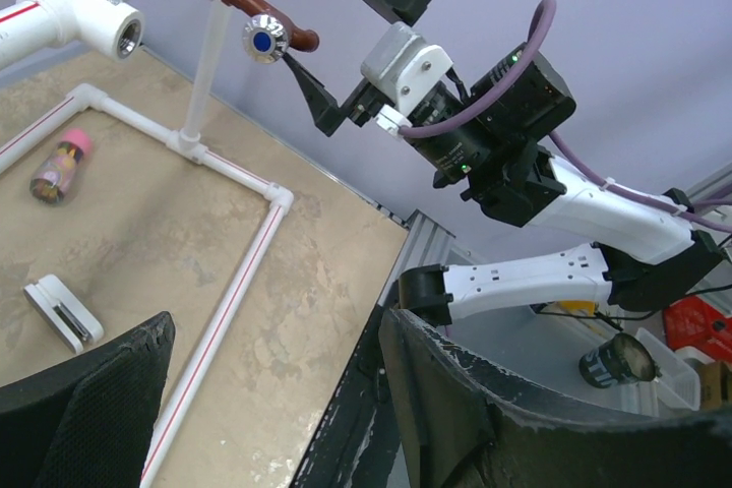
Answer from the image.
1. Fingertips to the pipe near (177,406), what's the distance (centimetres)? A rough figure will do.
About 44cm
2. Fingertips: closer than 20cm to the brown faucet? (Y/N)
N
